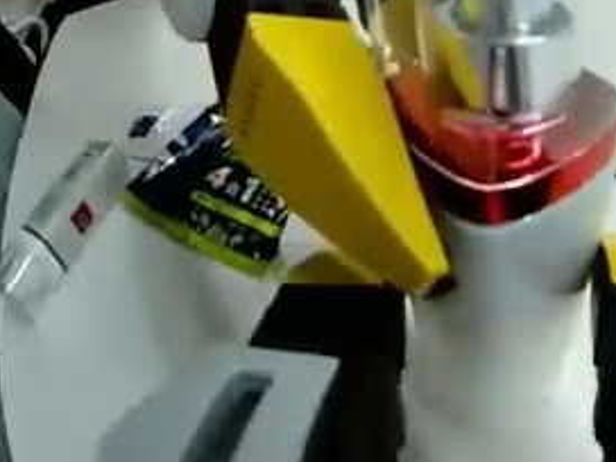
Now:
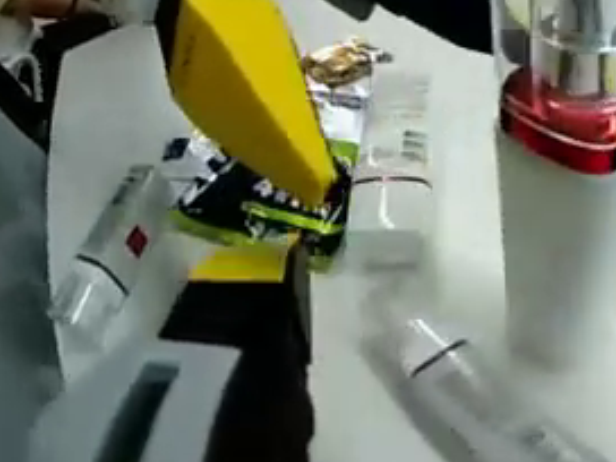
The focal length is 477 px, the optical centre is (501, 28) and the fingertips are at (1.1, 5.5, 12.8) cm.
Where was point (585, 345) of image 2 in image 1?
[510, 401]
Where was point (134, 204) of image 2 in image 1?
[85, 180]
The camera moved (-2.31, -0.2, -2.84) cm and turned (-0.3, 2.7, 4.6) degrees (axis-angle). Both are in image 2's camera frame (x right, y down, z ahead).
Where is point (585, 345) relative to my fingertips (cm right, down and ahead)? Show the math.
In image 1: (510, 401)
Lens distortion: too large to triangulate
Estimated depth ~ 15.2 cm
Right of the camera ~ 3.2 cm
Down from the camera ~ 12.2 cm
From the fingertips = (right, down, depth) - fingertips = (3.2, 12.2, 15.2) - (1.1, 5.5, 12.8) = (2.1, 6.7, 2.4) cm
Between the fingers? no
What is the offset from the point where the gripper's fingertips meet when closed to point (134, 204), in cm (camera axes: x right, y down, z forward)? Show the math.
In image 1: (85, 180)
Lens distortion: too large to triangulate
Estimated depth ~ 19.6 cm
Right of the camera ~ -20.7 cm
Down from the camera ~ 10.0 cm
From the fingertips = (right, down, depth) - fingertips = (-20.7, 10.0, 19.6) - (1.1, 5.5, 12.8) = (-21.8, 4.5, 6.8) cm
Between the fingers? no
